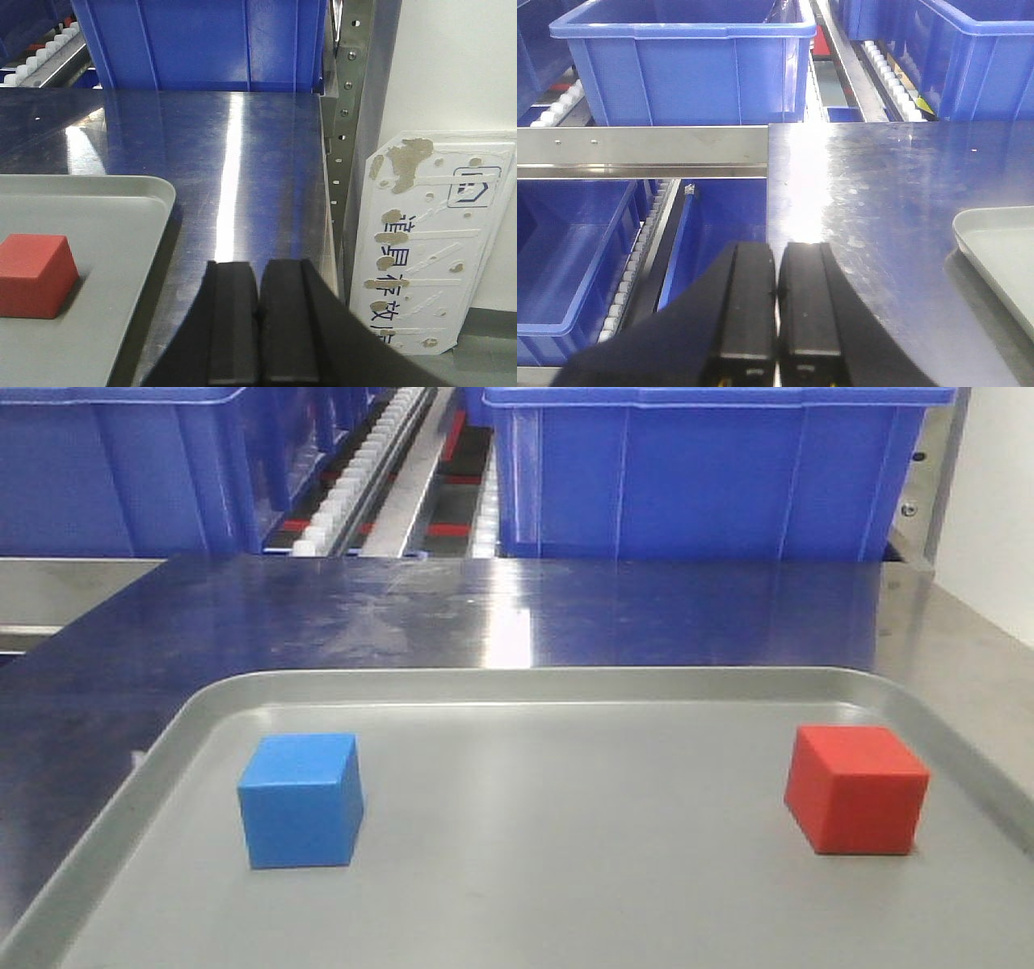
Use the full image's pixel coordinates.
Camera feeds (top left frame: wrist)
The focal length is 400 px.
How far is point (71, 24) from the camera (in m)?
0.905
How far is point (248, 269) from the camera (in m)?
0.108
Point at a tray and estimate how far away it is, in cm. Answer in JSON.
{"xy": [97, 209], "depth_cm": 33.1}
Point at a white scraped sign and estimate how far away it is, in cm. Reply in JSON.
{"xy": [428, 241], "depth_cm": 92.5}
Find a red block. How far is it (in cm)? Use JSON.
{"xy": [33, 275], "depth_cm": 22.2}
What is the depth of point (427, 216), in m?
0.891
